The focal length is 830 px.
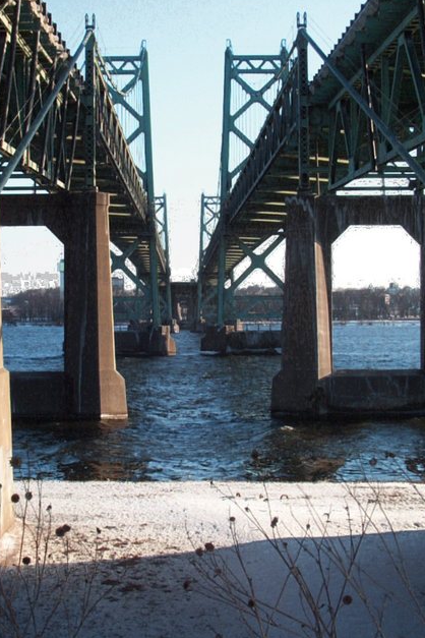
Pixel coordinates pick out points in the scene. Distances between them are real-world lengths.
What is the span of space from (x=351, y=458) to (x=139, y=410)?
10189 mm

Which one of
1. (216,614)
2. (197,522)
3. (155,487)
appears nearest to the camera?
(216,614)

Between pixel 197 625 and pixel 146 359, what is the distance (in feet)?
167

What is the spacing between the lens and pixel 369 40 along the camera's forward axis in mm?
20319

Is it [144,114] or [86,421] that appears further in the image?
[144,114]

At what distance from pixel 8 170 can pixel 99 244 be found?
1272 cm

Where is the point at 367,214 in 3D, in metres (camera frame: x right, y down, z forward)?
(4.68, -3.18, 25.26)

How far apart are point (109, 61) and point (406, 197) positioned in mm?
45838

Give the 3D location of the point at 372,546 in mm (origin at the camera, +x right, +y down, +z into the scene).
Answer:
(1226, 1744, 6502)

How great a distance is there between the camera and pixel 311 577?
5738 millimetres

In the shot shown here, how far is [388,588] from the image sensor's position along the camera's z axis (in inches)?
220

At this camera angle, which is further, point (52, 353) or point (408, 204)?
point (52, 353)

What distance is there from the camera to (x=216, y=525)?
7.37m

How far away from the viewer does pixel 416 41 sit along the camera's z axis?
1911cm

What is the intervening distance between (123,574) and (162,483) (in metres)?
3.84

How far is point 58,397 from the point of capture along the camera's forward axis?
923 inches

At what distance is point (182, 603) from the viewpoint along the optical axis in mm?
5512

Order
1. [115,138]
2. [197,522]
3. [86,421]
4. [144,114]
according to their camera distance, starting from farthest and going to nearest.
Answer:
1. [144,114]
2. [115,138]
3. [86,421]
4. [197,522]

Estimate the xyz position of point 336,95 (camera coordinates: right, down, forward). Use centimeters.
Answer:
(373, -676, 2507)

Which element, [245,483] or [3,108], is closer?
[245,483]

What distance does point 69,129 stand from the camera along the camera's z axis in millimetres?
28104

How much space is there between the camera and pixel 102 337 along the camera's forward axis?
24072mm

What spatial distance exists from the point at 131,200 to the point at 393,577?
3786 cm
